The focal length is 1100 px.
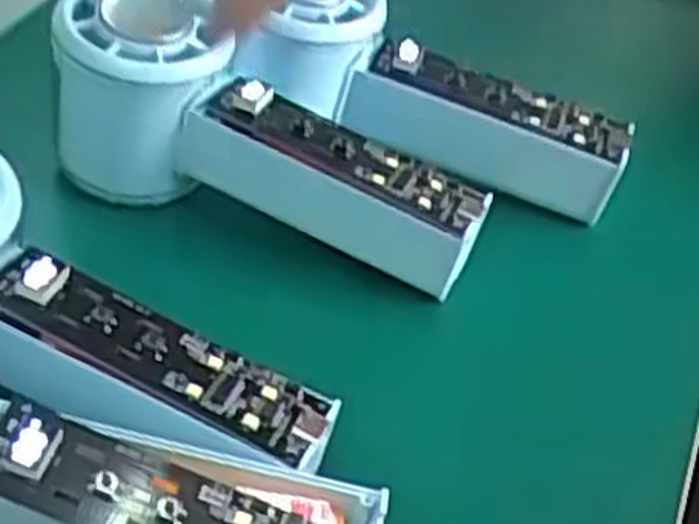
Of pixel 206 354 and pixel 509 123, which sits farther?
pixel 509 123

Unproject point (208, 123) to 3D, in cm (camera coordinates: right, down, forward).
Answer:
(-4.5, -4.4, 35.1)

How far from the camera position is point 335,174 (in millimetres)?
344

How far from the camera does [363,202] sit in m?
0.344

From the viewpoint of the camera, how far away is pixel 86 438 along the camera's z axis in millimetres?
249

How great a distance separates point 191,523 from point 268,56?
0.599 ft

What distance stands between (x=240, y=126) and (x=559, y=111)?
0.115 meters

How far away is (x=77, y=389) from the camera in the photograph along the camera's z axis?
0.278 metres

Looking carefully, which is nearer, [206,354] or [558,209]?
[206,354]

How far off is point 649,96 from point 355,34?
351 mm

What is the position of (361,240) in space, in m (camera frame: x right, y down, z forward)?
(0.004, -0.007, 0.354)

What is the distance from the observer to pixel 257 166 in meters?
0.355

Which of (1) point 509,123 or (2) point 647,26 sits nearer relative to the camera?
(1) point 509,123

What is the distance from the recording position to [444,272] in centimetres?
34.8

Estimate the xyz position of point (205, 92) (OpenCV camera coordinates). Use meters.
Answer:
(-0.047, -0.055, 0.356)

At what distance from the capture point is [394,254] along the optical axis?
0.352 metres

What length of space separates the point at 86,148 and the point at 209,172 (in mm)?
43

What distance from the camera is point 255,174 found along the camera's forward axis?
1.171 feet

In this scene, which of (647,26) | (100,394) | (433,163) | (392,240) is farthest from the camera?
(647,26)

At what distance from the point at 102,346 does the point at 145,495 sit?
48 mm

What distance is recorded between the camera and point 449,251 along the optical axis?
0.343 meters

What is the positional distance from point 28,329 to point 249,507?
0.248 ft

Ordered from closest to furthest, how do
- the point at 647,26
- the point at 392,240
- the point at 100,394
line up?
1. the point at 100,394
2. the point at 392,240
3. the point at 647,26
